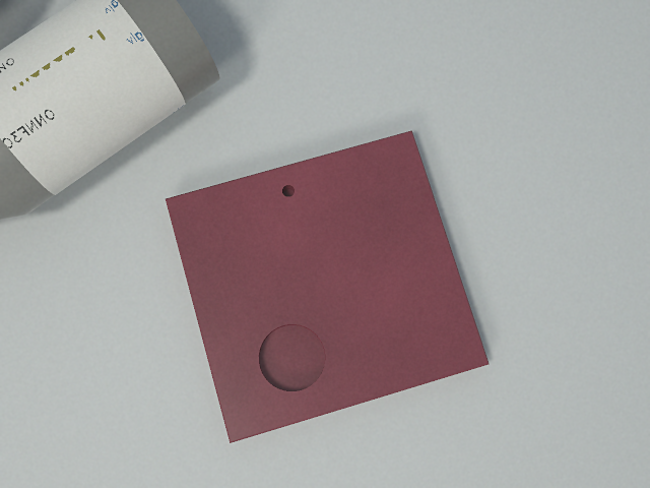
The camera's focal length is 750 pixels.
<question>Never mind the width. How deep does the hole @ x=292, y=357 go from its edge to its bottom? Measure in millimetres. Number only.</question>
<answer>5</answer>
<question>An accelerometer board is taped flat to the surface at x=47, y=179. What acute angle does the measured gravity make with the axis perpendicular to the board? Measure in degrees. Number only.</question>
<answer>73</answer>
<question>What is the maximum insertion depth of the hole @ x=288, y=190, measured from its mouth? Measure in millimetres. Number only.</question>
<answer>6</answer>
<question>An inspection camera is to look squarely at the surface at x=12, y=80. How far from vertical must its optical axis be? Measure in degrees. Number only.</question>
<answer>6</answer>
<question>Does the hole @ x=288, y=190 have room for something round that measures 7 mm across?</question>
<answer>no</answer>
